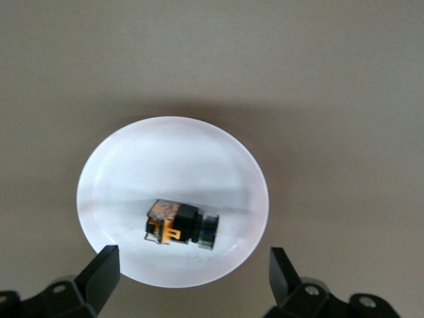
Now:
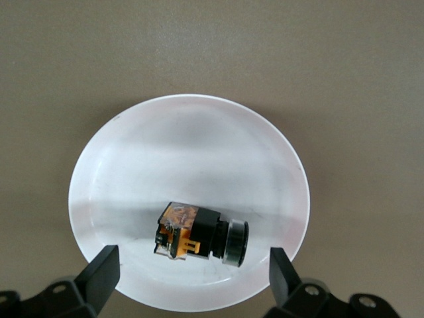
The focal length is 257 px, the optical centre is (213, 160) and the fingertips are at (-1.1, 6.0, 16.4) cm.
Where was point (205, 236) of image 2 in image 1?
[184, 226]
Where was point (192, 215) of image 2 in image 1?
[175, 210]
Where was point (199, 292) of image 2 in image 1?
[181, 272]
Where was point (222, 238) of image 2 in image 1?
[198, 228]
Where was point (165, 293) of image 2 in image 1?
[154, 272]
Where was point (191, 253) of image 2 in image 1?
[173, 239]
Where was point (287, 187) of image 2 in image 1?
[251, 188]
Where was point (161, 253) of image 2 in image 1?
[150, 239]
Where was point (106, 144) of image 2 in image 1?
[106, 154]
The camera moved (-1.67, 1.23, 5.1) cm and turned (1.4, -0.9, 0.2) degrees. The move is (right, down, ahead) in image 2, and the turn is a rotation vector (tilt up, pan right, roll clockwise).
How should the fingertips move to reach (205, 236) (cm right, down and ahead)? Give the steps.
Same point in image 1: (184, 226)
Lens distortion: small
Without the rotation = (184, 226) rotated by (-1.4, 0.9, -0.2) degrees = (188, 233)
Parallax in x = 188 − 205 = -17 px
Pixels from centre = 188 − 213 = -25 px
Depth = (focal length × move right − pixels from centre × move ahead) / parallax = (257 × (-1.67) − (-25) × 5.1) / (-17) = (-429.19 − (-127.5)) / (-17) = -301.69 / (-17) = 17.7 cm
Right of the camera = (x − centre x) × depth / focal length = (205 − 213) × 17.7 / 257 = -0.6 cm
Down from the camera = (y − centre y) × depth / focal length = (236 − 160) × 17.7 / 257 = 5.2 cm
From the fingertips = (right, down, depth) − fingertips = (-0.6, 5.2, 17.7) − (-1.1, 6.0, 16.4) = (0.5, -0.8, 1.3) cm
Between the fingers? maybe
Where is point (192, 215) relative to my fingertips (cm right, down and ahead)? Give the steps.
Same point in image 1: (175, 210)
Lens distortion: small
Without the rotation = (175, 210) rotated by (-1.4, 0.9, -0.2) degrees = (179, 217)
Parallax in x = 179 − 192 = -13 px
Pixels from centre = 179 − 213 = -34 px
Depth = (focal length × move right − pixels from centre × move ahead) / parallax = (257 × (-1.67) − (-34) × 5.1) / (-13) = (-429.19 − (-173.4)) / (-13) = -255.79 / (-13) = 19.7 cm
Right of the camera = (x − centre x) × depth / focal length = (192 − 213) × 19.7 / 257 = -1.6 cm
Down from the camera = (y − centre y) × depth / focal length = (215 − 160) × 19.7 / 257 = 4.2 cm
From the fingertips = (right, down, depth) − fingertips = (-1.6, 4.2, 19.7) − (-1.1, 6.0, 16.4) = (-0.5, -1.8, 3.3) cm
Between the fingers? no
